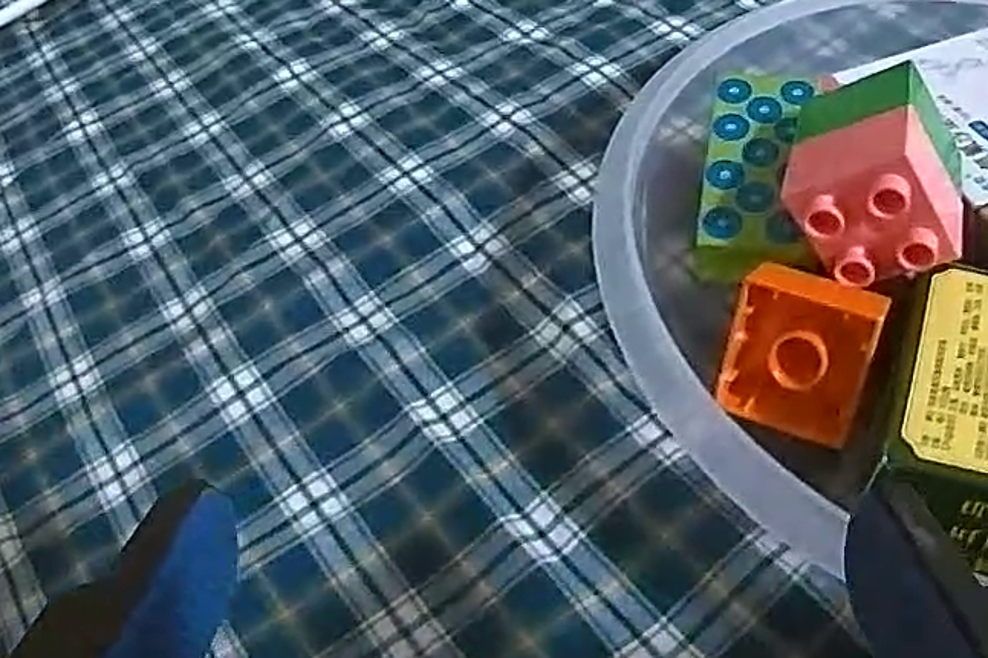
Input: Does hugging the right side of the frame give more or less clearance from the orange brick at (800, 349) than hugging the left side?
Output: less
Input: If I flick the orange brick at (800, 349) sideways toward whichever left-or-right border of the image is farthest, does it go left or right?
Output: left
